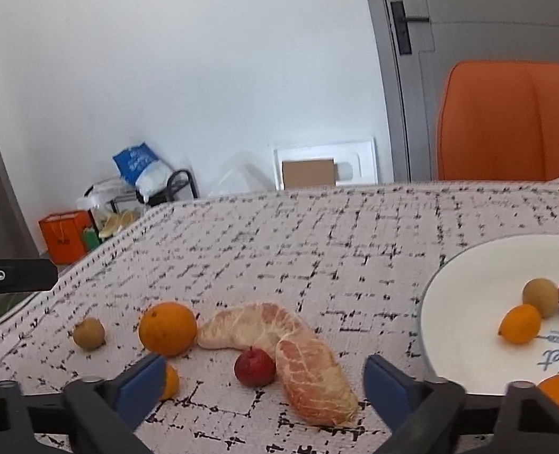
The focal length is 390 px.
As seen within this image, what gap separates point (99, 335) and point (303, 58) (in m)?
1.58

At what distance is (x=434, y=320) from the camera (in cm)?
20.5

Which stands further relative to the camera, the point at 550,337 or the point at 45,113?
the point at 45,113

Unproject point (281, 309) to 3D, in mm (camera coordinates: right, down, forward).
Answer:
(2, 57, 270)

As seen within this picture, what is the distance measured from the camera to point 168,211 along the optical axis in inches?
23.31

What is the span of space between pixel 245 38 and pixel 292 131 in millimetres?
482

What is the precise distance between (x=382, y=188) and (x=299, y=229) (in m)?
0.15

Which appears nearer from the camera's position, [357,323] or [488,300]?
[488,300]

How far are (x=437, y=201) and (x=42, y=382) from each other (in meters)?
0.44

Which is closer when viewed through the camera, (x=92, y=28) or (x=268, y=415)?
(x=268, y=415)

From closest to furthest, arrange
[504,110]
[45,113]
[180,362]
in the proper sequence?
[180,362] → [504,110] → [45,113]

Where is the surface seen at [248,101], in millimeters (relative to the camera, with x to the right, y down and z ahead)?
(-140, -583, 1773)

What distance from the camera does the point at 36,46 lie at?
6.308 feet

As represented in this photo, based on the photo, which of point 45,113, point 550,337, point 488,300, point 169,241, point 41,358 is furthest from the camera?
point 45,113

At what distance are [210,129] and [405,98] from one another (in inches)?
36.76

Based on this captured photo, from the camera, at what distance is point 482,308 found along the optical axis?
0.759ft

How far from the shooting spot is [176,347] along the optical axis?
26.2 cm

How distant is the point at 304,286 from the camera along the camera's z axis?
32.0cm

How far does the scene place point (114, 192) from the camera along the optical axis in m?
1.98

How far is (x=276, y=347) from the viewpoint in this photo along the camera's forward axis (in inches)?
8.77

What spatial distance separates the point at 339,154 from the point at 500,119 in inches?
43.63

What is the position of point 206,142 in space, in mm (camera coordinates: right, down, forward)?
(-360, -427, 1926)

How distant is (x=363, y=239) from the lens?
0.38m
